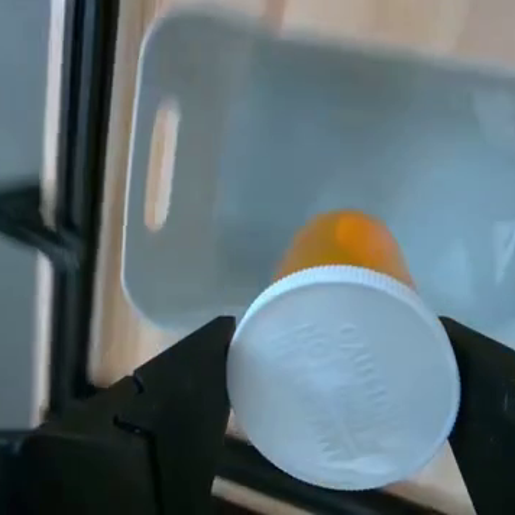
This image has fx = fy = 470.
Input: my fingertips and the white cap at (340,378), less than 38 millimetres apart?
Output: yes
